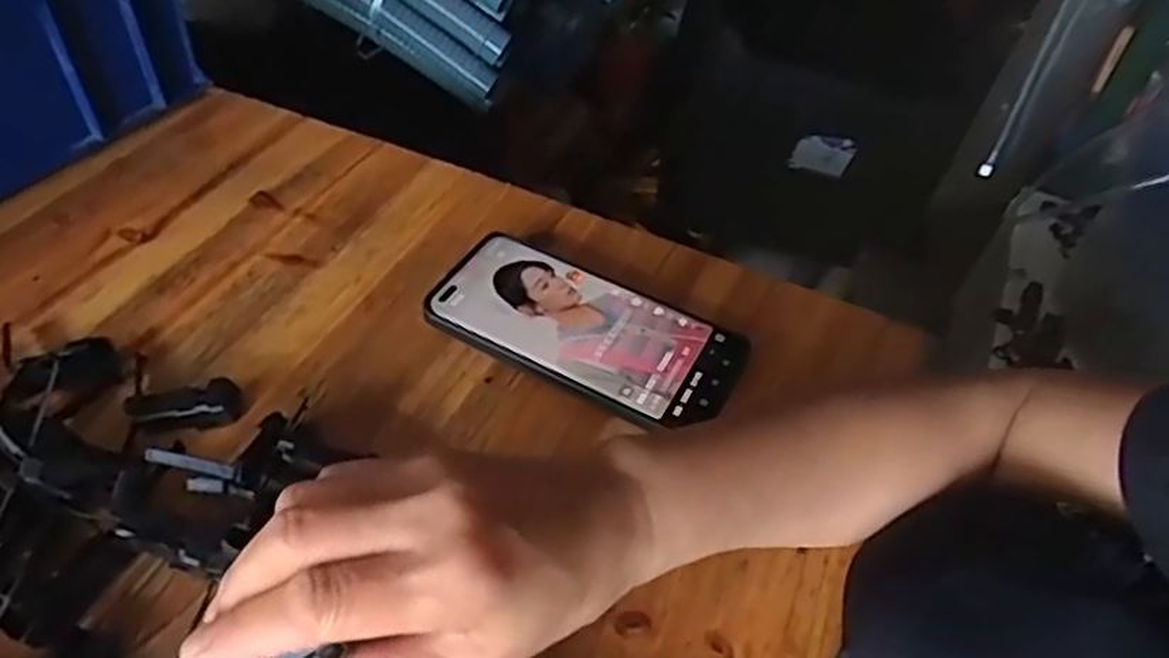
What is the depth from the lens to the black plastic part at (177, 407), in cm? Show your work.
Edges: (131, 420), (243, 397)
Real size across the view ~ 5.5 cm
Size in pixels = sqrt((243 - 131)**2 + (420 - 397)**2) = 114 px
Focal length ~ 810 px
Depth = focal length * real size / size in pixels = 810 * 5.5 / 114 = 39.1 cm
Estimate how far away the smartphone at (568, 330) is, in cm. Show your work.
Edges: (447, 274), (731, 395)
Real size across the view ~ 16.6 cm
Size in pixels = sqrt((731 - 447)**2 + (395 - 274)**2) = 309 px
Depth = focal length * real size / size in pixels = 810 * 16.6 / 309 = 43.5 cm
